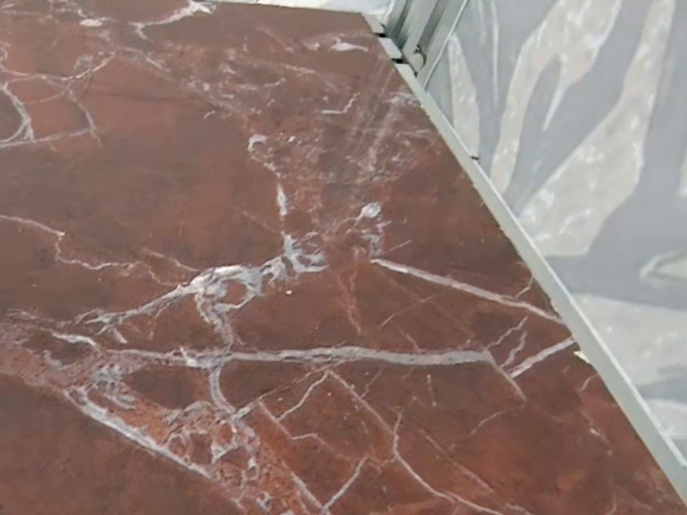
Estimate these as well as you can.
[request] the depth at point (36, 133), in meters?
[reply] Roughly 0.299 m.
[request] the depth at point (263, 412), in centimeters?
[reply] I'd estimate 23.9 cm.
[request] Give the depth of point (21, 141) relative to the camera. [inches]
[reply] Close to 11.5 in.
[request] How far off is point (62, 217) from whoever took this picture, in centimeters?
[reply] Somewhere near 26.9 cm.
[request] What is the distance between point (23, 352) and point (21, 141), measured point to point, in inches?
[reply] approx 4.5 in
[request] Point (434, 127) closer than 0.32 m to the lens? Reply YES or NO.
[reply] NO.
